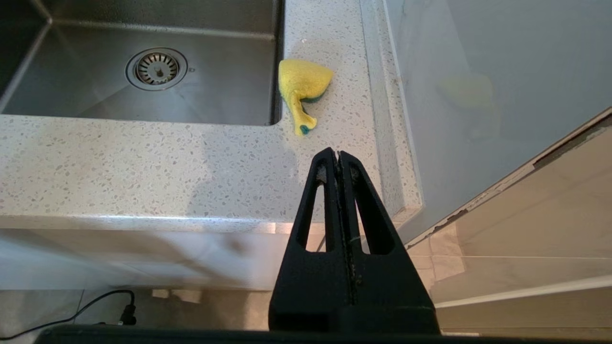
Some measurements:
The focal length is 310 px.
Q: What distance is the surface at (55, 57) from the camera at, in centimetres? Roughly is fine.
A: Approximately 59 centimetres.
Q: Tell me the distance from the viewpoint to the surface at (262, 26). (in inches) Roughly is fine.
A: Its depth is about 25 inches.
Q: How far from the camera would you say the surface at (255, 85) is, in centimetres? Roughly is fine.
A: The camera is 61 centimetres from the surface at (255, 85).
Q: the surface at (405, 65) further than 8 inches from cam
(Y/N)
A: Y
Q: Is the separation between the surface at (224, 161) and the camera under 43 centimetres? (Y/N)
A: Y
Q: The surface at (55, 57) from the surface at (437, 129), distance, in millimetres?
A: 716 millimetres
